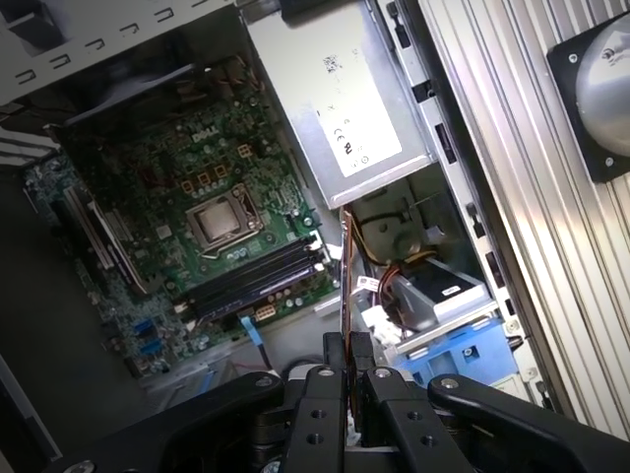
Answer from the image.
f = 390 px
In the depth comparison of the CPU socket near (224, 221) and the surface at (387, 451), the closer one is the surface at (387, 451).
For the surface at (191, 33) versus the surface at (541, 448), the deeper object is the surface at (191, 33).
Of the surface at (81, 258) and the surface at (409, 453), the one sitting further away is the surface at (81, 258).
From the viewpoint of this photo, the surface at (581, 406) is 46.3 cm away.
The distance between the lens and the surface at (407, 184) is 41.6 cm.
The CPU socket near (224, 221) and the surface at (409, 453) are 34.1 cm apart.
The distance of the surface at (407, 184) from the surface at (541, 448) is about 35.1 cm.
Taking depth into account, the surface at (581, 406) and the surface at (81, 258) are 59.0 cm apart.
